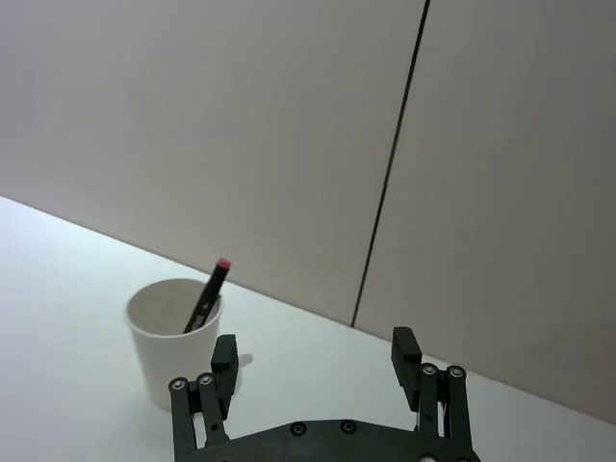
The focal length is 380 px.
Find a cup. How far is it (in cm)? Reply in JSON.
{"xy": [167, 352], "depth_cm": 33.3}
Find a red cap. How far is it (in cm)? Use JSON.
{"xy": [223, 263], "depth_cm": 36.7}
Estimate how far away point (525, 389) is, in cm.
45.7
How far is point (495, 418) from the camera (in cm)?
42.1
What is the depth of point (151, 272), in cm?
57.3
